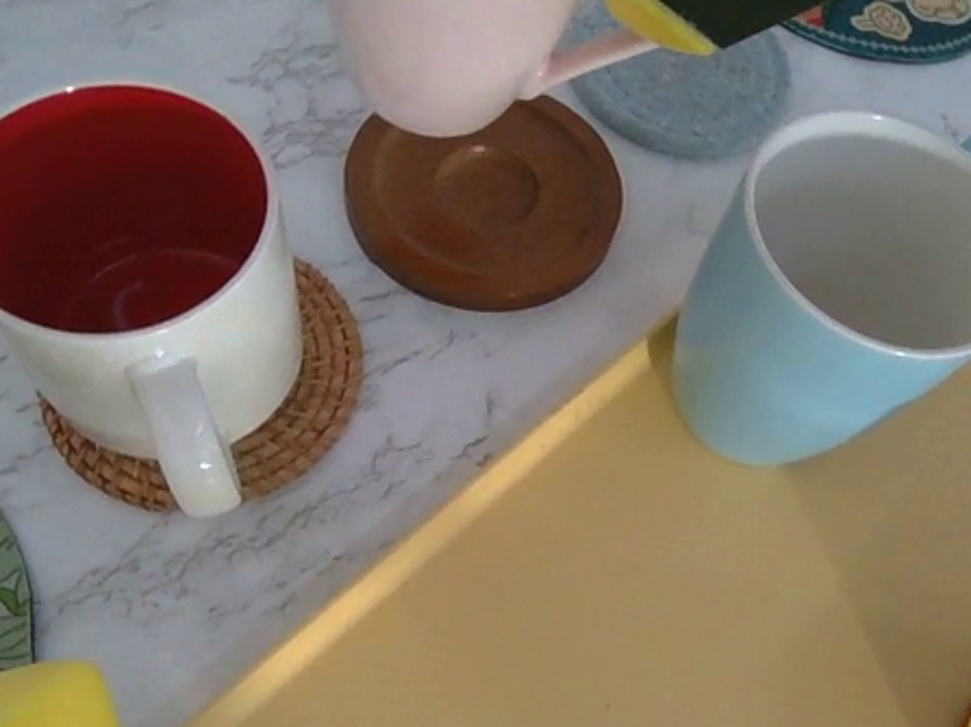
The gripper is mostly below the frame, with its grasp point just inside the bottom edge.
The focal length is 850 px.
(1) Find the gripper displacement, left-right and up-down in the camera view, that aligns it with the grey coaster at x=694, y=94. Give it in m. Just the number. Positive means right and up.
Solution: (0.065, 0.024)
(2) How far to the left or right of where the gripper is pointing is the white cup at x=124, y=289, in m? Just the number. Positive means right.
Solution: -0.144
(3) Is the blue cup at x=852, y=289 to the gripper's left or to its right?
Solution: right
(4) Are the jaws nearer the woven coaster at x=309, y=398 or the brown coaster at x=485, y=196?
Solution: woven coaster
(5) Calculate the end-effector-frame translation, excluding approach, that aligns the gripper with the pink cup at x=439, y=18. Give it in m. Just the number. Use signs: + is right and up.
Solution: (-0.029, 0.061)
